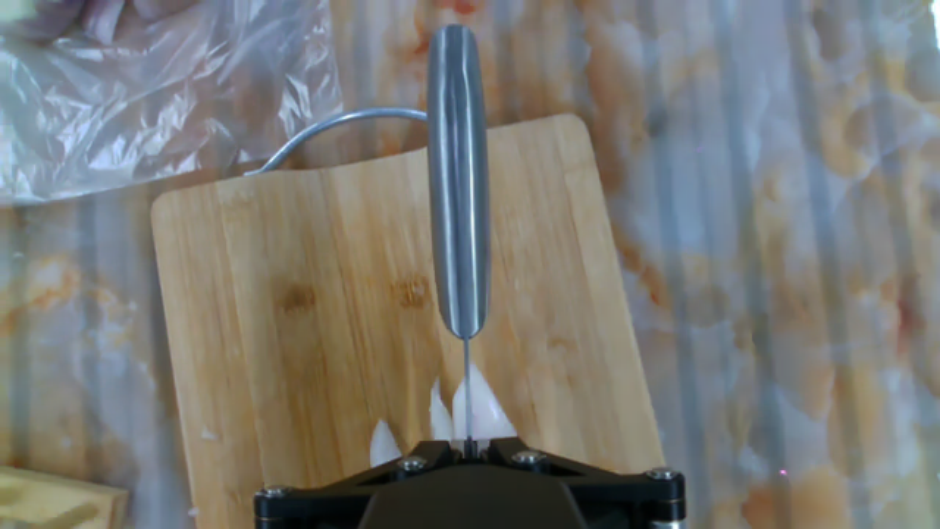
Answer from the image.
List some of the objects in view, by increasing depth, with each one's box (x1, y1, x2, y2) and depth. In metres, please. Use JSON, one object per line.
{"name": "white garlic piece", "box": [370, 420, 402, 467], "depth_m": 0.332}
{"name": "wooden cutting board", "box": [153, 116, 662, 528], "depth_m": 0.346}
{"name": "clear plastic bag", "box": [0, 0, 342, 204], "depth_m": 0.368}

